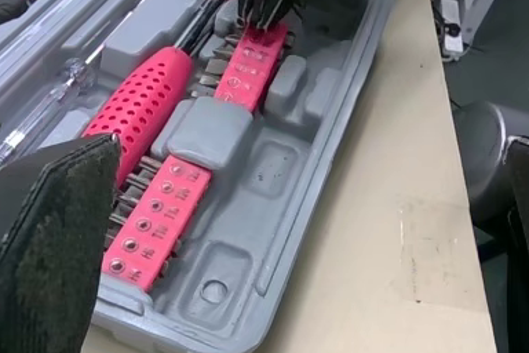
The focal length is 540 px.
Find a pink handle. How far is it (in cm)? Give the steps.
Pixel: (139, 106)
Edge pixels: (115, 91), (161, 126)
Size in pixels = sqrt((161 - 115)^2 + (126 - 91)^2) = 58 px
Physical size ≈ 2.0 cm
Depth = focal length * physical size / size in pixels = 540 * 2.0 / 58 = 18.6 cm
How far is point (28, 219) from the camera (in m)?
0.064
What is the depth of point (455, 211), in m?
0.209
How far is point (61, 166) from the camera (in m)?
0.075
